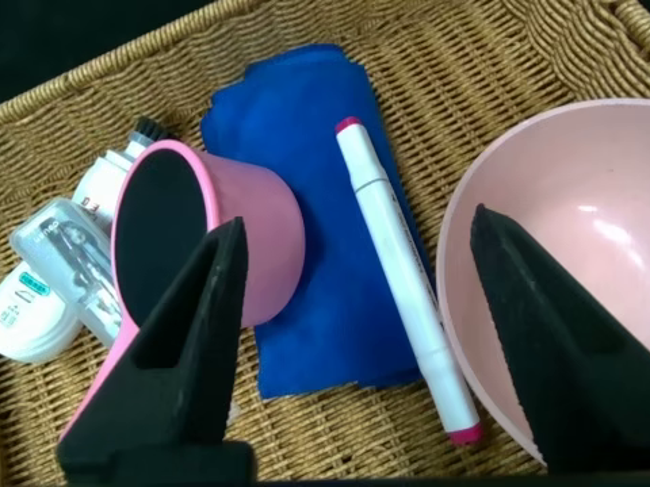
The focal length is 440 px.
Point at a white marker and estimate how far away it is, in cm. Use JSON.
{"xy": [375, 195], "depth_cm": 20.2}
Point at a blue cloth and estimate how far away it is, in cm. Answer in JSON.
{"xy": [333, 342], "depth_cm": 19.5}
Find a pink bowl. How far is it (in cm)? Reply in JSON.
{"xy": [624, 176], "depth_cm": 19.8}
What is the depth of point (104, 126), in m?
0.266
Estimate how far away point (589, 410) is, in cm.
7.0
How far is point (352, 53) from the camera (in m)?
0.283
